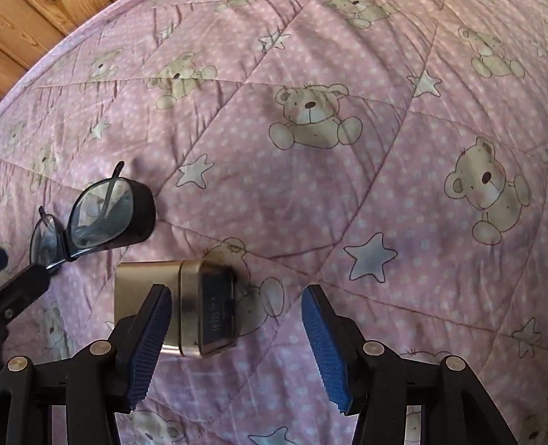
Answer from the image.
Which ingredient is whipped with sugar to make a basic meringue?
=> Egg whites
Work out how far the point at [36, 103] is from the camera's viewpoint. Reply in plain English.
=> That's 287 millimeters.
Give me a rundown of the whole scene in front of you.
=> I see a pink dotted quilt decorated with teddy bears and stars, with some wood showing in the top left corner. A shiny gold box with a dark side sits on the left, near a pair of dark-framed glasses. My open black gripper fingers reach in from the bottom.
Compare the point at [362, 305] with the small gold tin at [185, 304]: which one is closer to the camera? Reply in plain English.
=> The small gold tin at [185, 304] sits closer.
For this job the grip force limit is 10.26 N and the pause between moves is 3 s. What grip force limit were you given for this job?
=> 10.26 N
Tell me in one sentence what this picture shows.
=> A shiny gold and dark box and a pair of dark-framed glasses lie on a pink quilt printed with teddy bears and stars, with my black gripper fingers in front.
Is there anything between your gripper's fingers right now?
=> No, nothing is held
